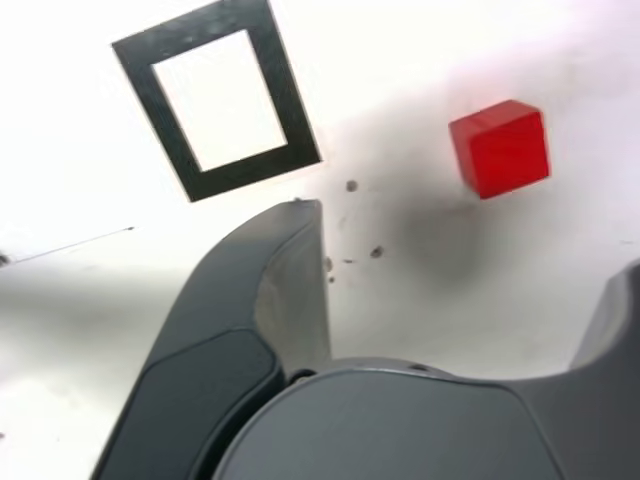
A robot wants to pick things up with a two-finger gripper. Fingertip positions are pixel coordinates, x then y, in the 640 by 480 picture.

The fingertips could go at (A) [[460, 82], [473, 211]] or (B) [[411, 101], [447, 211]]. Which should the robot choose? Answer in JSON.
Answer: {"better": "A", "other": "slips"}

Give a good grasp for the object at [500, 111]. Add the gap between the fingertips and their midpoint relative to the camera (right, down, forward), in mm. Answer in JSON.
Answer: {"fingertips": [[427, 187], [554, 89]], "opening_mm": 89, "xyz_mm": [104, -61, 238]}

